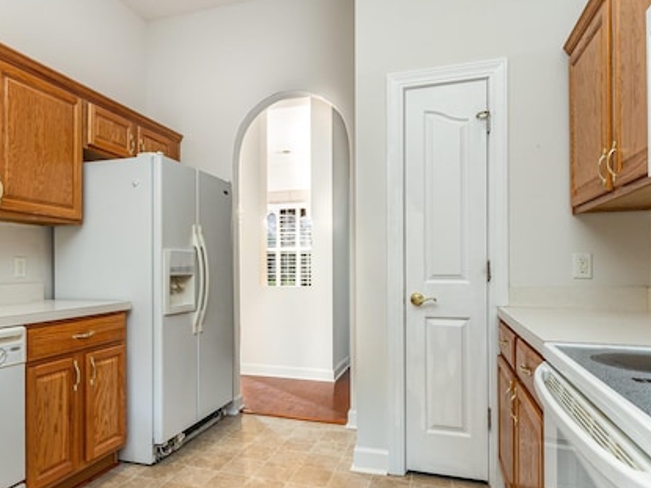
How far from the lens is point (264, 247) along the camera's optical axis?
4.86 m

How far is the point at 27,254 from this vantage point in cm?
252

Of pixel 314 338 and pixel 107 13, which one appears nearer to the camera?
pixel 107 13

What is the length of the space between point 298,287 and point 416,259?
2.40 metres

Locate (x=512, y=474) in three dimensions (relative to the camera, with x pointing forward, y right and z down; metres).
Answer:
(1.88, 0.73, 0.92)

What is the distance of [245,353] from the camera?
4.82 meters

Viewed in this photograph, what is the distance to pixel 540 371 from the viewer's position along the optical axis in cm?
126

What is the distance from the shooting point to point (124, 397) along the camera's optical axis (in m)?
2.48

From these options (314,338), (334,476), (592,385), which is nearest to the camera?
(592,385)

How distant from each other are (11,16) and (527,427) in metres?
3.24

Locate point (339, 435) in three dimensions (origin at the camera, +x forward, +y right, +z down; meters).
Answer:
(3.01, 0.08, 1.27)

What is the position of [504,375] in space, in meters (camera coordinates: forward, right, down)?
(2.09, 0.78, 0.58)

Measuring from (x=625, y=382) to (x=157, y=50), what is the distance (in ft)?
12.6

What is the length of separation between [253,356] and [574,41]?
3.81 m

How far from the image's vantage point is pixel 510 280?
2389 mm

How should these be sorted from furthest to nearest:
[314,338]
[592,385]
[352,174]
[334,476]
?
[314,338]
[352,174]
[334,476]
[592,385]

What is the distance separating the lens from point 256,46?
11.5 feet

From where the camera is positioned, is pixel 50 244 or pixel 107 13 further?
pixel 107 13

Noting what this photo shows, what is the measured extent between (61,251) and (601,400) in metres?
2.75

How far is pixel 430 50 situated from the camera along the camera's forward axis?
2.54 metres

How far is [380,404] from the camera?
2535mm

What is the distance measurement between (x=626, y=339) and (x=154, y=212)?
2190 millimetres

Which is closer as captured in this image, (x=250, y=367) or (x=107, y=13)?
(x=107, y=13)
